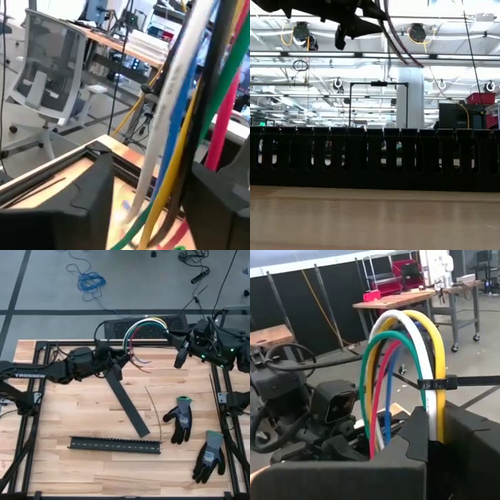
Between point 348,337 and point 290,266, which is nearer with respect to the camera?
point 290,266

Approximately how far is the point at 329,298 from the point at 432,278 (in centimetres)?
224.3

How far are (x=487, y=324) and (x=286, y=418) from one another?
475.7 centimetres

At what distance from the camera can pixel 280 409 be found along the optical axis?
12.95 inches

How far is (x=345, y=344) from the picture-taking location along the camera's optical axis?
502.6cm

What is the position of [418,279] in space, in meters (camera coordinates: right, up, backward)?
(0.896, 1.978, -4.529)

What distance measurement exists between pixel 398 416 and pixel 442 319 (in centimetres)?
344.6

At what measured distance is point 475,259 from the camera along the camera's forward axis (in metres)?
5.25

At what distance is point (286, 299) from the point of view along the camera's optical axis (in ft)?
14.18

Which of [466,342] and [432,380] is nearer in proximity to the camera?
[432,380]

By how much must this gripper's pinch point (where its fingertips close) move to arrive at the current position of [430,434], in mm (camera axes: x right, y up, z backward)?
(-4, -5, 18)

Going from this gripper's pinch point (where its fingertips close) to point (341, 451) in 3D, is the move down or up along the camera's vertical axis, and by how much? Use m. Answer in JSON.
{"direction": "down", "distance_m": 0.068}

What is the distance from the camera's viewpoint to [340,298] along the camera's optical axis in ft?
15.55

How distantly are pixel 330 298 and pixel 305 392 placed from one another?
15.253 ft

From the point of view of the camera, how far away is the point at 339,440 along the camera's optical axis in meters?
0.28

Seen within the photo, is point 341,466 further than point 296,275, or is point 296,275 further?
point 296,275

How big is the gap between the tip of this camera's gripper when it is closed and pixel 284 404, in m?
0.27

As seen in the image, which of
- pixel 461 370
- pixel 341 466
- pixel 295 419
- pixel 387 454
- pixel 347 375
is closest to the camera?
pixel 341 466

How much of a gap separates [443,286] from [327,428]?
3409 mm

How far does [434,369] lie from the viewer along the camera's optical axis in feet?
0.33

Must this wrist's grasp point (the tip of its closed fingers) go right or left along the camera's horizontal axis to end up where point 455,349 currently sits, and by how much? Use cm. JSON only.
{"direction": "right", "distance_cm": 131.0}

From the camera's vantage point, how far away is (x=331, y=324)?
477.2cm

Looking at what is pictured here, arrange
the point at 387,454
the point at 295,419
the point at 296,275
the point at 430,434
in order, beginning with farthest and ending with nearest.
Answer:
1. the point at 296,275
2. the point at 295,419
3. the point at 430,434
4. the point at 387,454

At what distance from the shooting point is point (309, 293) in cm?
447.4

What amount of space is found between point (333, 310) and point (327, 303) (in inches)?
7.25

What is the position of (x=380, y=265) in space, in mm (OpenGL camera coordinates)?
(143, 2432, -4984)

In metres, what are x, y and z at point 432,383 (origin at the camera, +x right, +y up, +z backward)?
(0.025, -0.004, -0.093)
